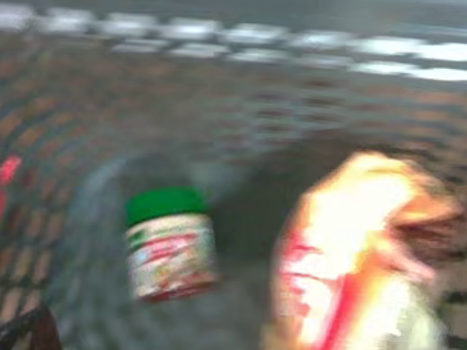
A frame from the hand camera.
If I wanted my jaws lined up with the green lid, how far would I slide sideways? Left 11.0 centimetres.
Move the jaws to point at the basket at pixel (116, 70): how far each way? Left 12.2 centimetres, then up 0.7 centimetres.
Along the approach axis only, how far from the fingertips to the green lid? 25.8 centimetres.
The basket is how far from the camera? 29.7 centimetres.
